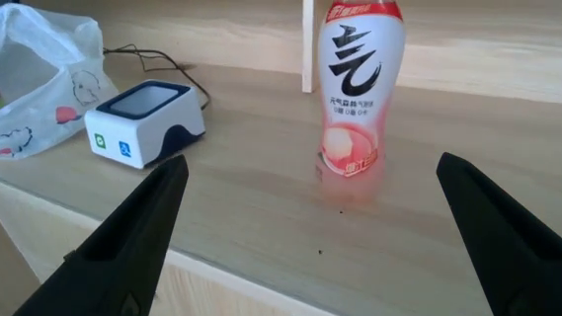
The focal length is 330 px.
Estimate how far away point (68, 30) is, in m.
0.522
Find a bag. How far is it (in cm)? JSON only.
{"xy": [39, 45], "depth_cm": 52.2}
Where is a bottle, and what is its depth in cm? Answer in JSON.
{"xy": [361, 38], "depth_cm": 22.4}
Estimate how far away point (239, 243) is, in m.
0.279
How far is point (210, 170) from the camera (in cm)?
37.7
